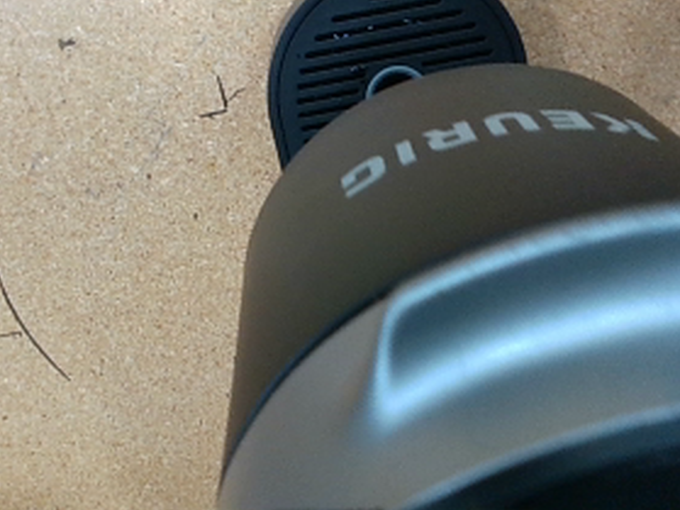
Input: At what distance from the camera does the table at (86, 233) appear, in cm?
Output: 39.6cm from the camera.
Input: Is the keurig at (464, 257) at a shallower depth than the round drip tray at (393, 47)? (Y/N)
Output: Y
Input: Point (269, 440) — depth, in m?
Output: The camera is 0.117m from point (269, 440).
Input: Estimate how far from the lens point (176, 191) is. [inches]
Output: About 15.3in from the camera.
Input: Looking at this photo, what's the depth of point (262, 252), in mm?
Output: That's 157mm.
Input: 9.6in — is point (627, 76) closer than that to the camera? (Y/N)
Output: N
